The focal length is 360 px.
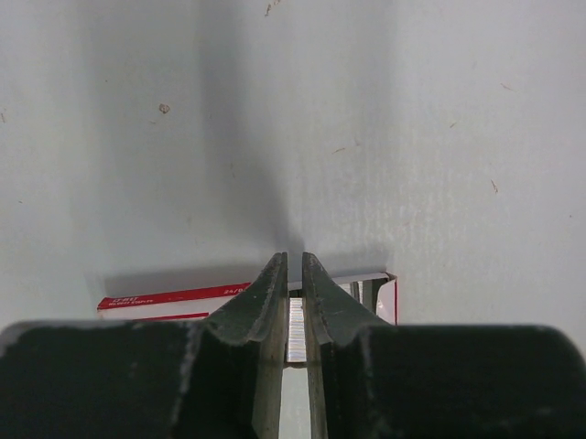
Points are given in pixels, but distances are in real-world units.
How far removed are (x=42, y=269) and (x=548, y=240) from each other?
0.23 meters

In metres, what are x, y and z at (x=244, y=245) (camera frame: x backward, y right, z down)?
(-0.156, -0.023, 0.010)

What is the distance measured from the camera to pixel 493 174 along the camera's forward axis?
0.15 metres

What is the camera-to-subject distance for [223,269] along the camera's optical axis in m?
0.16

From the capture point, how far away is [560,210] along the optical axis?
0.512ft

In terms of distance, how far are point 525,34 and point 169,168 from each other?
152 mm

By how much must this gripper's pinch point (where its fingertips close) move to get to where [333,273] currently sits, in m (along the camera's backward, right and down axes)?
(-0.010, 0.017, 0.006)

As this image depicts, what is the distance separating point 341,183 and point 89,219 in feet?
0.36

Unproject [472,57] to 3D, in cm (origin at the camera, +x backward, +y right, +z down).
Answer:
(-14.1, 7.0, -6.6)

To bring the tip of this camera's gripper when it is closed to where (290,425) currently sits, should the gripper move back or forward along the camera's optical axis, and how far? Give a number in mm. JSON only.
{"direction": "forward", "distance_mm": 26}

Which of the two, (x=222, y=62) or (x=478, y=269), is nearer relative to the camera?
(x=222, y=62)

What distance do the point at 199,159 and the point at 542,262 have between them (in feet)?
0.52

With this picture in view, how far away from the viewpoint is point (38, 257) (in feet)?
0.51

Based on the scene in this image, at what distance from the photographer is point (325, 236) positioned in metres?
0.16

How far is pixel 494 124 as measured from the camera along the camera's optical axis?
14.7 centimetres

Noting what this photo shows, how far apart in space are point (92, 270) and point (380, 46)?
15.3 centimetres

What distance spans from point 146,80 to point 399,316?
0.15m

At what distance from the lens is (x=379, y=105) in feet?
0.47

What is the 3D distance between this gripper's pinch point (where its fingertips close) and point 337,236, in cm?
2.2

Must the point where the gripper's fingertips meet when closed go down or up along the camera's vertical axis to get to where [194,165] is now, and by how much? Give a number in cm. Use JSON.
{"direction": "up", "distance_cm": 4.0}

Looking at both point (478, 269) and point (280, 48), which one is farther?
point (478, 269)

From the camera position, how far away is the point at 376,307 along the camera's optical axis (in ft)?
0.51

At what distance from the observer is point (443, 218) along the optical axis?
0.509 ft

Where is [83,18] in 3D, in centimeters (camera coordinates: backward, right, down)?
(-13.5, -8.2, -7.8)
